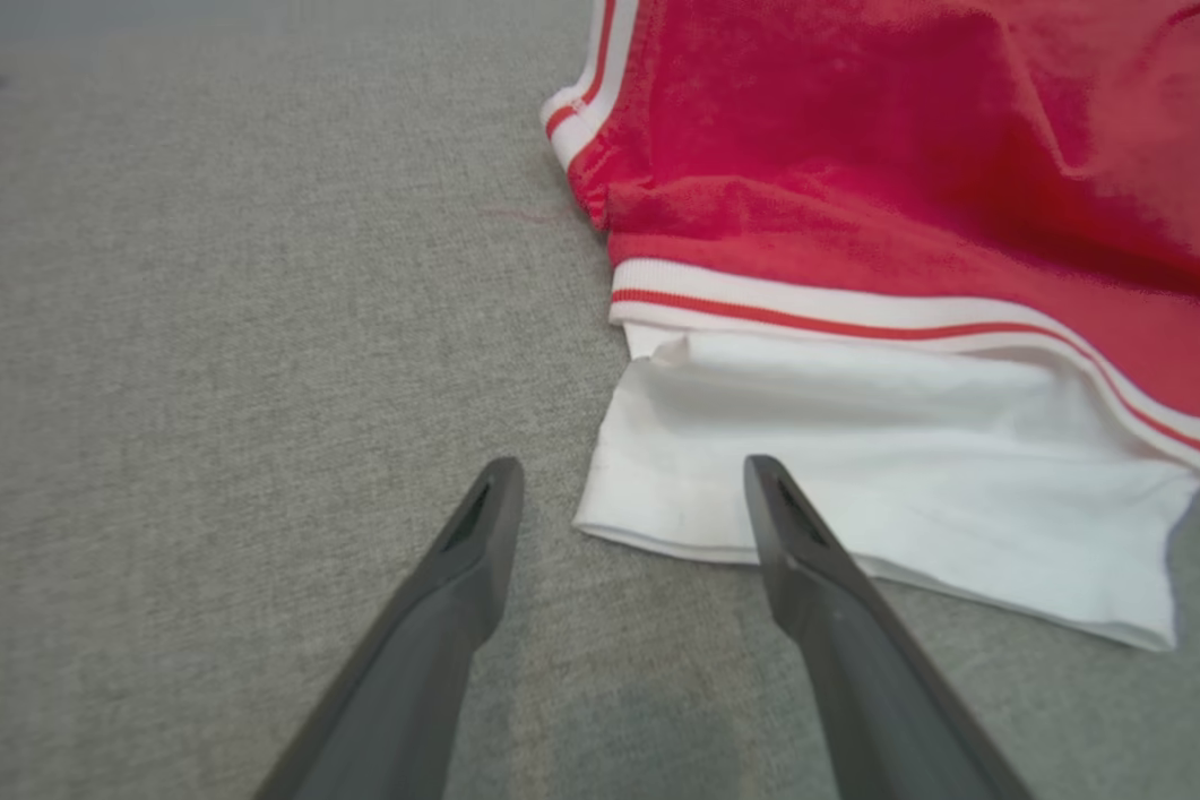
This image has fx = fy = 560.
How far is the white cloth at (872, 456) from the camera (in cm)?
13.4
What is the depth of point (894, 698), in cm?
6.3
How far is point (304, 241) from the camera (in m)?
0.148
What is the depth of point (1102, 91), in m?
0.145
